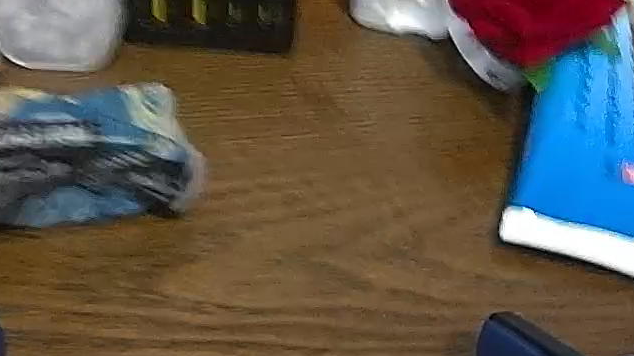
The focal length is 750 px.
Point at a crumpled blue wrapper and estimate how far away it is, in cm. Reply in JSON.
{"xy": [60, 156], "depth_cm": 17.6}
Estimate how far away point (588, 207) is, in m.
0.187
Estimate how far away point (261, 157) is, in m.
0.216
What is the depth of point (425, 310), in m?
0.172
